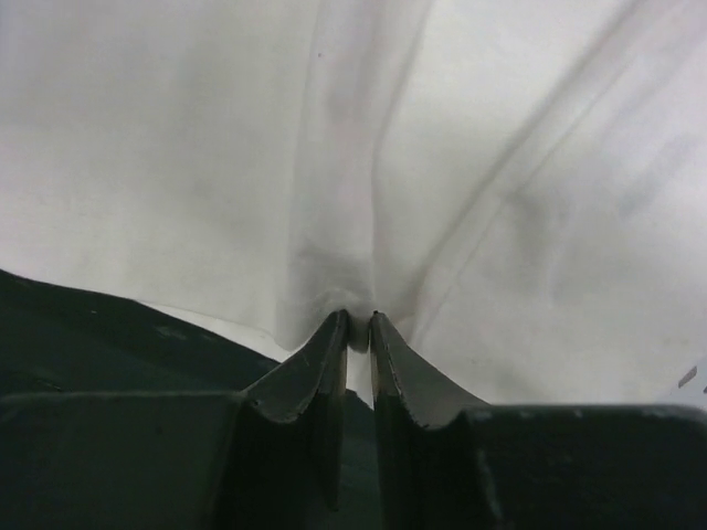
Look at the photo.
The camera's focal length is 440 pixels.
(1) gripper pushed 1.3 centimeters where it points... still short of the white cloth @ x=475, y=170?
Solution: Yes
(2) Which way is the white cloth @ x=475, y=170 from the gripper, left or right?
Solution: Right
